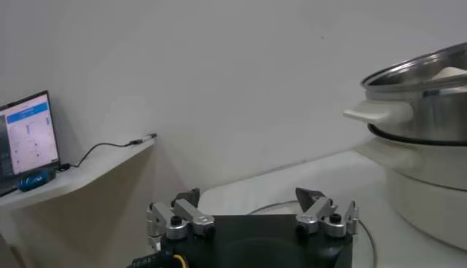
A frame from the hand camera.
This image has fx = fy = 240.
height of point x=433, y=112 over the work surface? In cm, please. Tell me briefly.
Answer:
Point x=433, y=112 is 18.7 cm above the work surface.
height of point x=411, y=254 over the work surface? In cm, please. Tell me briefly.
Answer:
Point x=411, y=254 is 0.0 cm above the work surface.
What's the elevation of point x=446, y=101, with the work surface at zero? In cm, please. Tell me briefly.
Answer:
Point x=446, y=101 is 19.8 cm above the work surface.
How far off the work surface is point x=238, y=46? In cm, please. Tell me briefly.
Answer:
Point x=238, y=46 is 37.1 cm above the work surface.
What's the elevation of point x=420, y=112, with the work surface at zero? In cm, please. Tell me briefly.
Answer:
Measured up from the work surface, point x=420, y=112 is at 18.8 cm.
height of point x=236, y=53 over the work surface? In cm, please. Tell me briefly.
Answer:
Relative to the work surface, the height of point x=236, y=53 is 35.5 cm.
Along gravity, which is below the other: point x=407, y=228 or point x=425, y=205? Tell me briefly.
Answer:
The one that's lower is point x=407, y=228.
